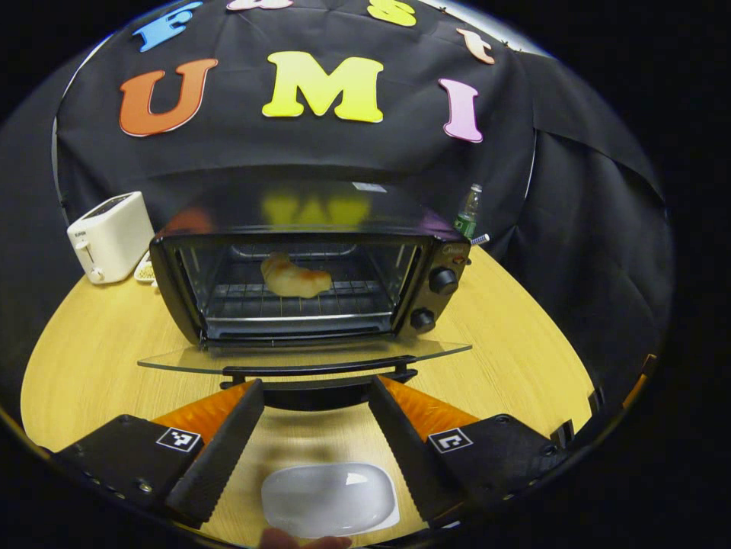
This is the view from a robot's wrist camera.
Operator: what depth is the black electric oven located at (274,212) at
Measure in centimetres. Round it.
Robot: 23 centimetres
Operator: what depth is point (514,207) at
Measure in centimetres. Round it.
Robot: 88 centimetres
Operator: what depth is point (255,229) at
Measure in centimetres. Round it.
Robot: 19 centimetres
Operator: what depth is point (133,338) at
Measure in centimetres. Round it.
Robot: 23 centimetres
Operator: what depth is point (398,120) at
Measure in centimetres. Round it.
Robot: 64 centimetres
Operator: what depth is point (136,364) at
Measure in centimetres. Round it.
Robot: 20 centimetres
